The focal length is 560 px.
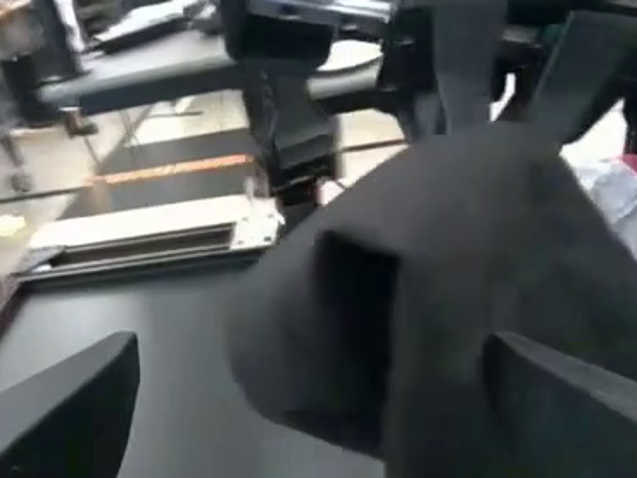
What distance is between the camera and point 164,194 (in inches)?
109.44

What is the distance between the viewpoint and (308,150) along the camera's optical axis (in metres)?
0.583

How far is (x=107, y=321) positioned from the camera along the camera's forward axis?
595 millimetres

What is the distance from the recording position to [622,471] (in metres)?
0.075

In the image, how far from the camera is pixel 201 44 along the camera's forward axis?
3.392 feet

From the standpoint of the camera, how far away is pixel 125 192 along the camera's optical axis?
2875 millimetres

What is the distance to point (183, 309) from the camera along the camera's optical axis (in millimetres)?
593

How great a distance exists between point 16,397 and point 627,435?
0.080 meters

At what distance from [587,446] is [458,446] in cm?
2.9

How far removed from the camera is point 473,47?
0.547 ft

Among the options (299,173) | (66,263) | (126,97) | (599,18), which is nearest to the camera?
(599,18)

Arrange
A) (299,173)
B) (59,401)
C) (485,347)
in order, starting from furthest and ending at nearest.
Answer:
(299,173) > (485,347) > (59,401)

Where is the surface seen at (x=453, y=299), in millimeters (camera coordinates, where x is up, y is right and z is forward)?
(-11, 25, 108)

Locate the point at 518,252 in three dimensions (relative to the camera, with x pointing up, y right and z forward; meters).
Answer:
(-0.003, 0.040, 0.117)

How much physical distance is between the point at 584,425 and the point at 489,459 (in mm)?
28

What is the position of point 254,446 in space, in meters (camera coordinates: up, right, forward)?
(-0.163, -0.051, 0.432)

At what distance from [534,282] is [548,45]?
9.4 centimetres

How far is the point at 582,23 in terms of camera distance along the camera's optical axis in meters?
0.167

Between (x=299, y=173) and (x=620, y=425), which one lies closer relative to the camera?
(x=620, y=425)

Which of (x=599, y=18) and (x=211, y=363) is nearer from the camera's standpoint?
(x=599, y=18)

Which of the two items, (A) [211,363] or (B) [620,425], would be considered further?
(A) [211,363]

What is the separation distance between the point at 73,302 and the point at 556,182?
62.4 cm

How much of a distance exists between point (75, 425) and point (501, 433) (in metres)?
0.074
